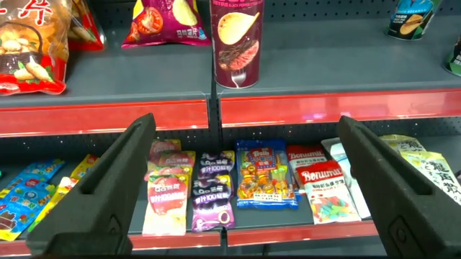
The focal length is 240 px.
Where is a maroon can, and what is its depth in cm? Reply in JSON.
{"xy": [235, 14], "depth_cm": 26.6}
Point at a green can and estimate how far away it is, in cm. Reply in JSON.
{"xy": [415, 11], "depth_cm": 42.3}
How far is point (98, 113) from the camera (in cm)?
31.6
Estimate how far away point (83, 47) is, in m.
0.446
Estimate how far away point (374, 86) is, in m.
0.320
